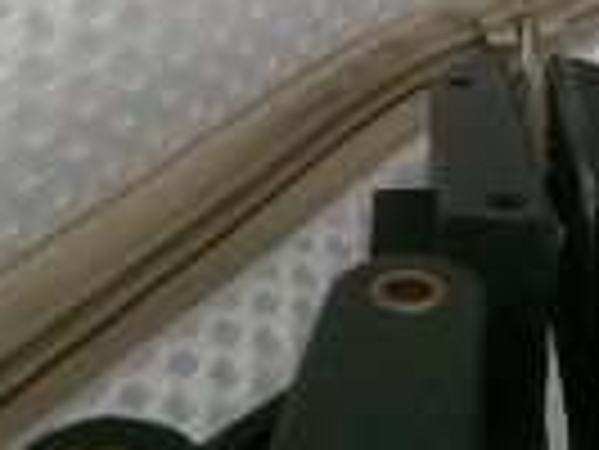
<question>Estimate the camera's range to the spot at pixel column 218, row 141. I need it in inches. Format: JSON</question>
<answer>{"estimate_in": 4.0}</answer>
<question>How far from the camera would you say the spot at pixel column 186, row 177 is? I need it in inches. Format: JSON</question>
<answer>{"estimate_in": 3.9}</answer>
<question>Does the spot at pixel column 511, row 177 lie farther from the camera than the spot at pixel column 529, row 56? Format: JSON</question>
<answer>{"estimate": false}</answer>
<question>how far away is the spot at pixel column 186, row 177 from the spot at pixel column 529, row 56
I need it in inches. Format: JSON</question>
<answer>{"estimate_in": 1.7}</answer>
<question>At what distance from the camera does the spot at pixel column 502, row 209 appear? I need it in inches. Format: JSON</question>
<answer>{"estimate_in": 3.2}</answer>
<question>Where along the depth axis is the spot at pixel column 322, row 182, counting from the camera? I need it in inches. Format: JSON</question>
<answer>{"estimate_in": 4.2}</answer>
